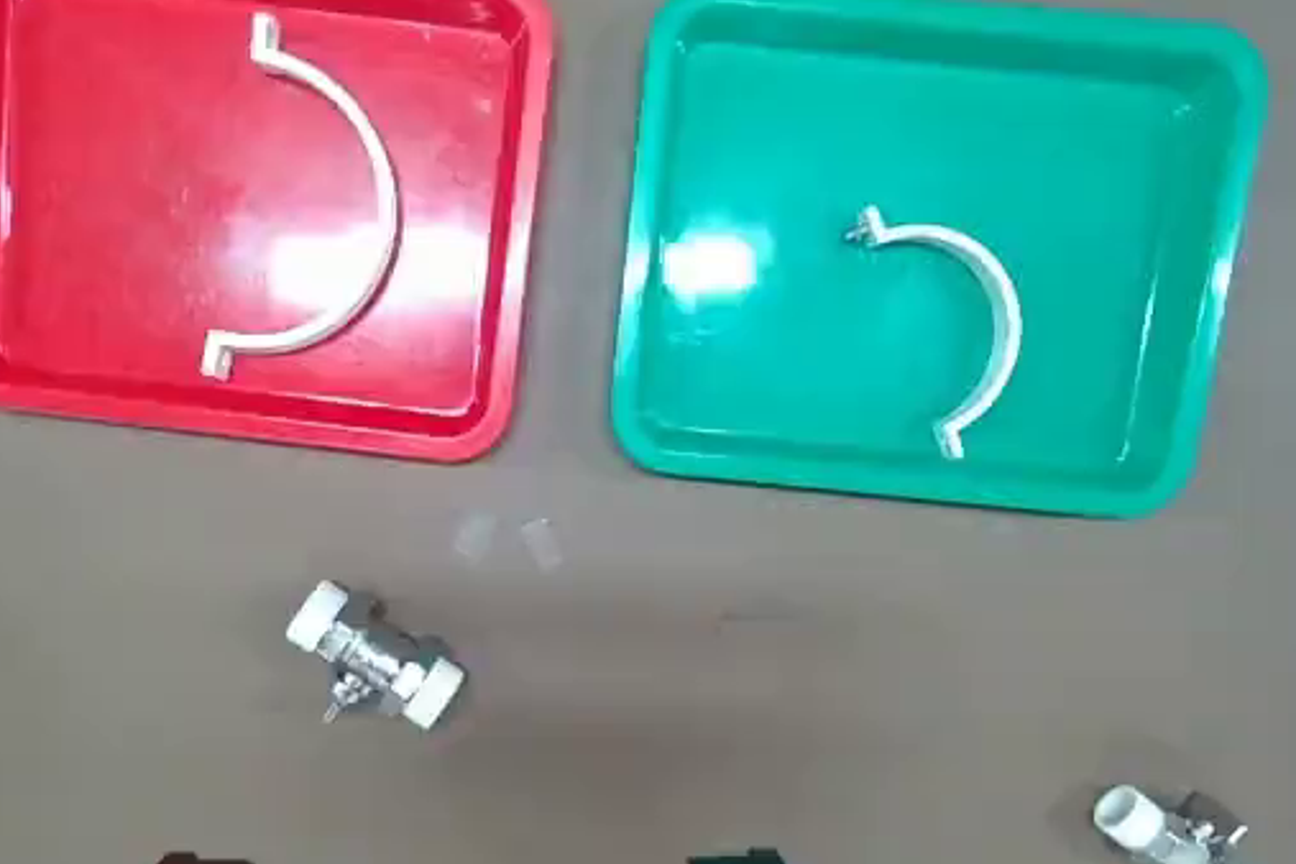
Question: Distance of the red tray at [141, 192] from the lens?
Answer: 56.3 cm

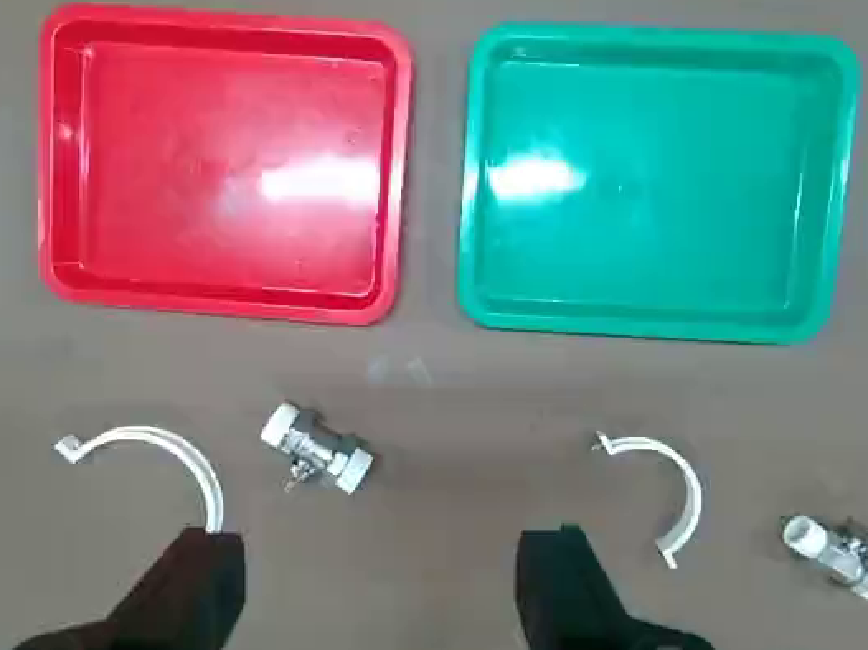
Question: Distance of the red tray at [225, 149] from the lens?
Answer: 58.9 cm

